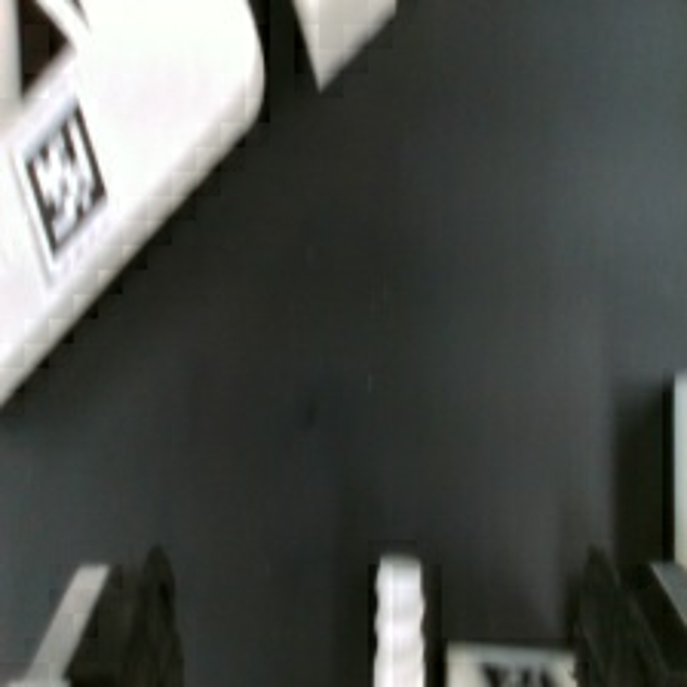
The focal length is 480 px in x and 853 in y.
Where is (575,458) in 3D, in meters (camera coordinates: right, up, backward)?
(0.073, -0.022, -0.157)

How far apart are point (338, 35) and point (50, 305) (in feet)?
0.32

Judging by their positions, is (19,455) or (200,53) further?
(19,455)

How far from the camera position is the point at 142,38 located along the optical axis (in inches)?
5.70

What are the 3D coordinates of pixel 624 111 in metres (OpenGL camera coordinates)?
(0.091, 0.042, -0.161)

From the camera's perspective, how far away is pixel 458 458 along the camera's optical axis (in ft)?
0.52

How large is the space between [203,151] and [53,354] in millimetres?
68

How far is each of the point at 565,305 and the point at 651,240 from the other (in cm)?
3.0

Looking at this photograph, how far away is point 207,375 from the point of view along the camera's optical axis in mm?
163

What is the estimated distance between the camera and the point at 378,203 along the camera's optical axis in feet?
0.54

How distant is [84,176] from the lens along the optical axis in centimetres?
14.5

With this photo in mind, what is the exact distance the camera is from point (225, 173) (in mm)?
165

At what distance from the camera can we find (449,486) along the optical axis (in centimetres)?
15.8

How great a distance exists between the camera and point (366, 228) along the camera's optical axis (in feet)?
0.53

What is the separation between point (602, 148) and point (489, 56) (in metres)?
0.04

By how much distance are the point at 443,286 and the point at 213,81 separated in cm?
8.1

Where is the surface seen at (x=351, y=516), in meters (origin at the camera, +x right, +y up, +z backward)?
(0.001, -0.033, -0.159)

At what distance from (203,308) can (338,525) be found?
61 millimetres

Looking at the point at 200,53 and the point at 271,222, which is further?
the point at 271,222

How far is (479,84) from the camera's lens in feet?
0.54
